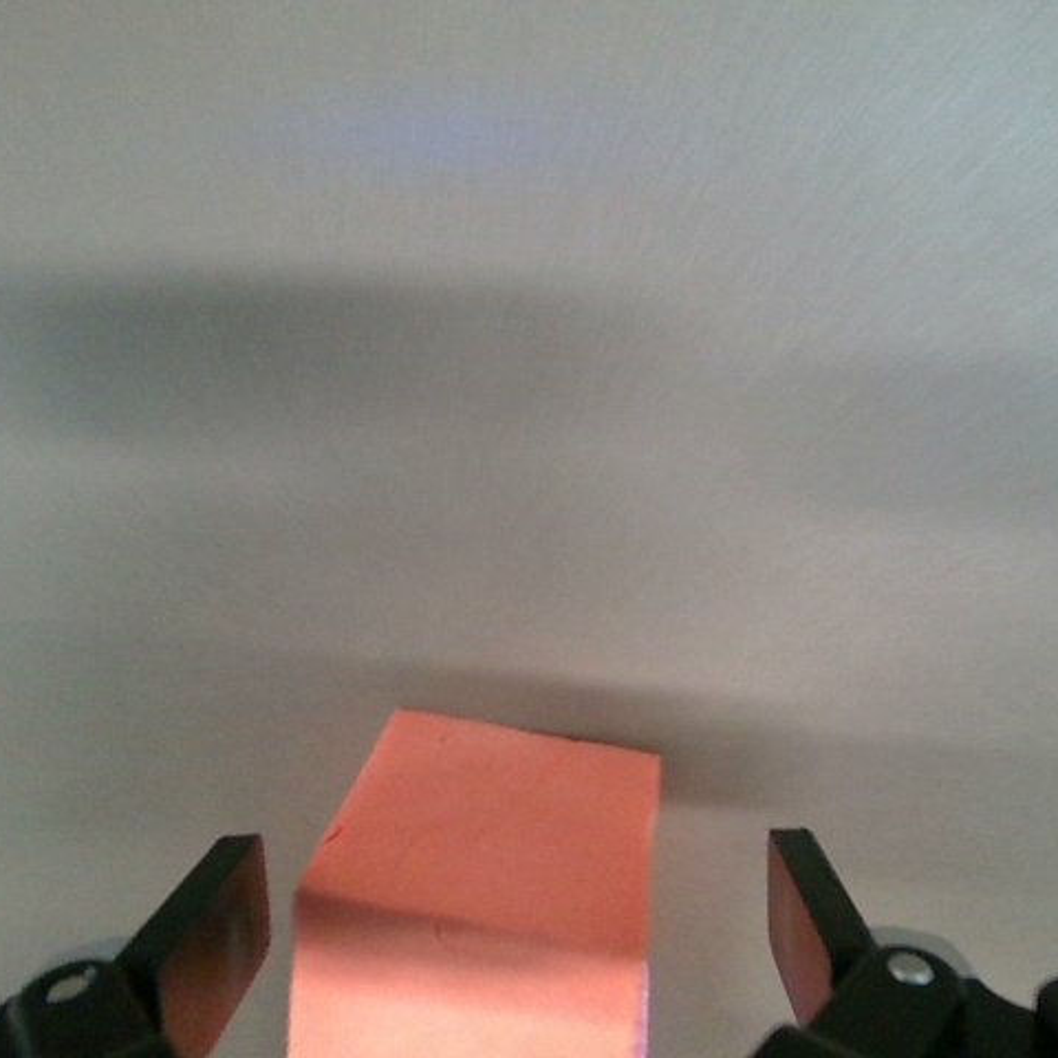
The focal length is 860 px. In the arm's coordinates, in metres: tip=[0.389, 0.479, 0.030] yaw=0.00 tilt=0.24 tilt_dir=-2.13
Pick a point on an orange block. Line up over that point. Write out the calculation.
Orange block: pixel (486, 884)
Where the gripper would land: (520, 842)
Offset right in the image ≈ -0.002 m
Offset up in the image ≈ 0.007 m (as if seen from straight overhead; perspective puts the point's pixel below the landing spot)
Image right, in the arm's axes = (cos(yaw), sin(yaw)) = (cos(0.00), sin(0.00)) = (1.000, 0.000)
Image up, in the arm's axes = (-sin(yaw), cos(yaw)) = (0.000, 1.000)
Move = offset right × image right + offset up × image up = -0.002 × (1.000, 0.000) + 0.007 × (0.000, 1.000) = (-0.002, 0.007) m
New position = tip + move = (0.389, 0.479) + (-0.002, 0.007) = (0.387, 0.486) m
Distance to move = √((-0.002)² + 0.007²) = 0.007 m
Lined up before moving (within 0.02 m)? 0.007 < 0.02, so yes
